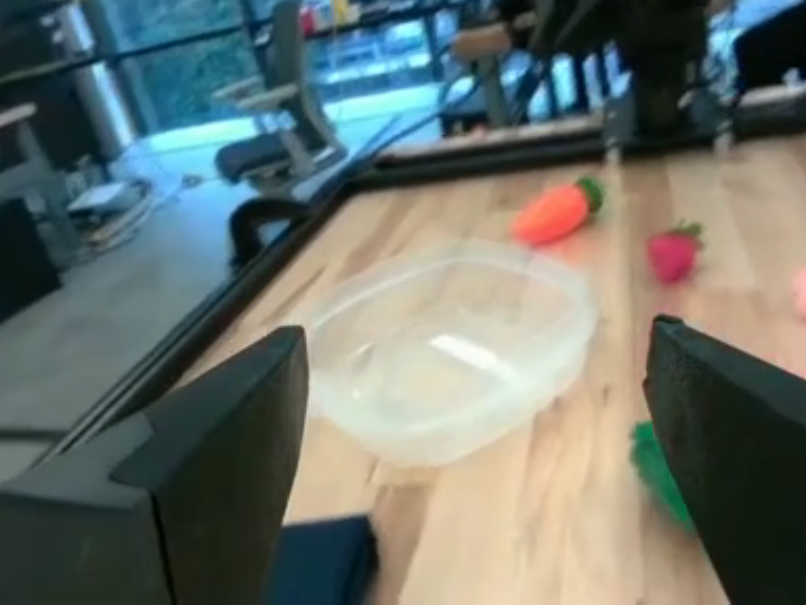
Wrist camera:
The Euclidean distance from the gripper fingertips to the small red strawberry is 39.6 cm.
